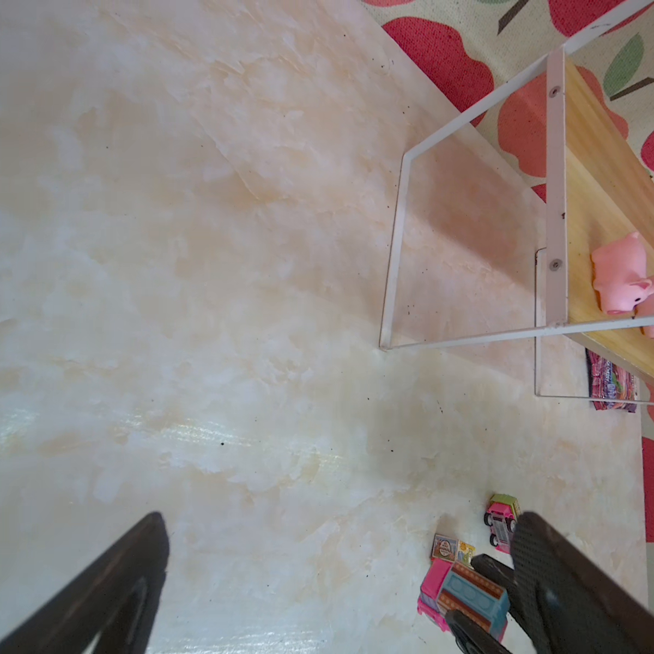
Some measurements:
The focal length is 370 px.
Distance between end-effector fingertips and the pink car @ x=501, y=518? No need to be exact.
0.37 meters.
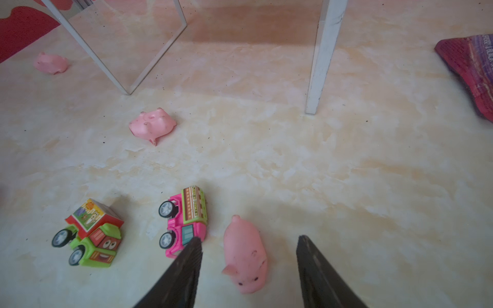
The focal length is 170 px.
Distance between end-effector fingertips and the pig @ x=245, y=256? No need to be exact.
0.04 meters.
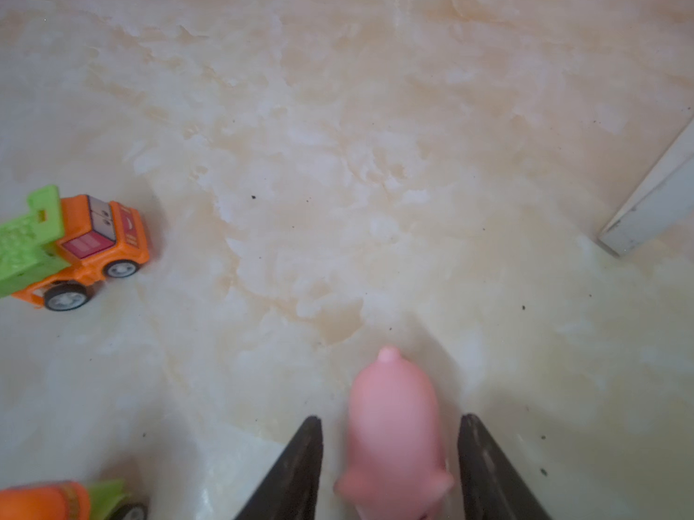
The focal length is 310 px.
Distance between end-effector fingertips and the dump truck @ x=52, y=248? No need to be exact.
0.13 meters.
